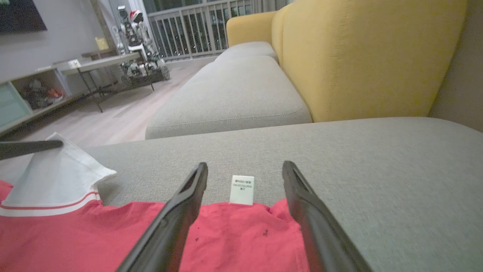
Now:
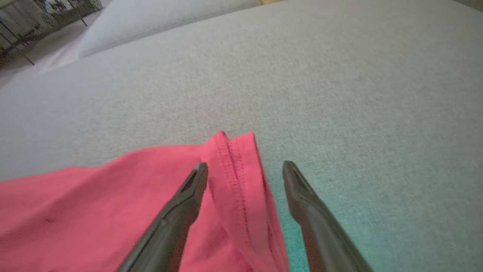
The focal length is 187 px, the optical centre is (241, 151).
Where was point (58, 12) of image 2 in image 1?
[135, 76]
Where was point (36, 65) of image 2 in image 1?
[104, 113]
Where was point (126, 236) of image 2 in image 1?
out of view
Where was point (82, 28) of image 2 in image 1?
[149, 91]
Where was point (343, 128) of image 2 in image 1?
out of view
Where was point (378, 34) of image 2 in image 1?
[446, 195]
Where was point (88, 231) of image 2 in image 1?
out of view
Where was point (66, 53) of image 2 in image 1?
[130, 109]
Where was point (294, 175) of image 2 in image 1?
on the gripper
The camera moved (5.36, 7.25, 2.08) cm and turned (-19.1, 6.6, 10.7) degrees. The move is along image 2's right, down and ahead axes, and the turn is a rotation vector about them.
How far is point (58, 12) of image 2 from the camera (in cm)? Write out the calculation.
In image 1: (135, 76)
Lens distortion: too large to triangulate
Depth ≈ 201.3 cm
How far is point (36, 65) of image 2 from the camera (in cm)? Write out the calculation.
In image 1: (104, 113)
Lens distortion: too large to triangulate
Depth ≈ 153.2 cm
